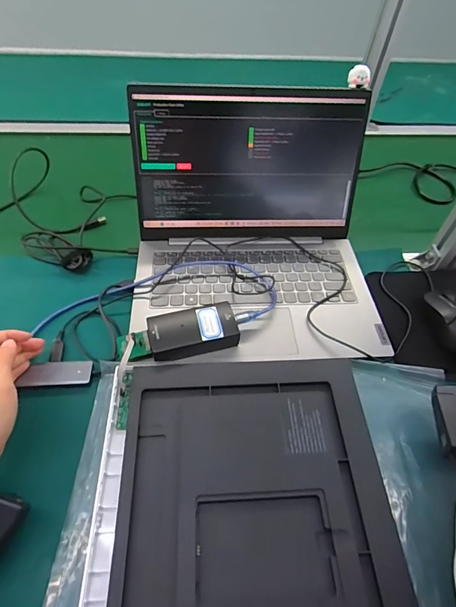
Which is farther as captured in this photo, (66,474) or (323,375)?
(323,375)

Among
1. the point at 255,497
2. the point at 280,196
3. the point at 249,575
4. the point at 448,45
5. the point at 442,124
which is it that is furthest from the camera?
the point at 448,45

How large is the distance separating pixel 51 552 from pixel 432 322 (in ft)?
1.641

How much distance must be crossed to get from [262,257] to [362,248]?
6.61 inches

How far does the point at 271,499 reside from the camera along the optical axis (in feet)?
1.149

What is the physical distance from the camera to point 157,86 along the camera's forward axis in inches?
18.79

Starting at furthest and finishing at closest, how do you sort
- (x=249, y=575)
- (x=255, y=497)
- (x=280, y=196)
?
1. (x=280, y=196)
2. (x=255, y=497)
3. (x=249, y=575)

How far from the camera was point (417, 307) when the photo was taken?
51.5 cm

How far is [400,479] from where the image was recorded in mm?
388

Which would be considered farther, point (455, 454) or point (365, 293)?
point (365, 293)

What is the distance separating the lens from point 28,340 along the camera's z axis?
0.410m

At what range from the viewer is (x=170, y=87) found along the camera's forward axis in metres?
0.479

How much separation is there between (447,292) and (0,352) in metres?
0.555

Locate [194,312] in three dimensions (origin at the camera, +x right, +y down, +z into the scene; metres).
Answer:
(-0.041, 0.011, 0.452)

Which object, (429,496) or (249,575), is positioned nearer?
(249,575)

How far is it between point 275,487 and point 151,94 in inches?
19.15

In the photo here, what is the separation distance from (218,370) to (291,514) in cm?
15.7

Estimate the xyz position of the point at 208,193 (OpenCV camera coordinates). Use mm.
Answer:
(-29, -162, 550)

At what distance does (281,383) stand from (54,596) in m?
0.278

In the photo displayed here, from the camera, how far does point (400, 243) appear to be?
622 mm

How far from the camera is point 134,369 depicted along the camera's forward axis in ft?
1.375

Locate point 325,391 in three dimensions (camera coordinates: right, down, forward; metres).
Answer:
(0.108, 0.097, 0.412)

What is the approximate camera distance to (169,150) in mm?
516
